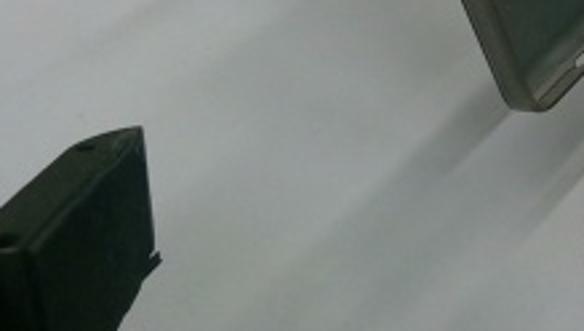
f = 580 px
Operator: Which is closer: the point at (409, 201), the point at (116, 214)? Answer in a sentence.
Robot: The point at (116, 214) is nearer.
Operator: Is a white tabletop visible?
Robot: Yes.
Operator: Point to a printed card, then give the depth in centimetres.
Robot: This photo doesn't show any printed card.
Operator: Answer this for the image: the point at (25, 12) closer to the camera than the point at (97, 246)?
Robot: No.
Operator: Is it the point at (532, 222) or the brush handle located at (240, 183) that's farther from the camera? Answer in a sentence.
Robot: I don't see the brush handle anywhere in the frame.
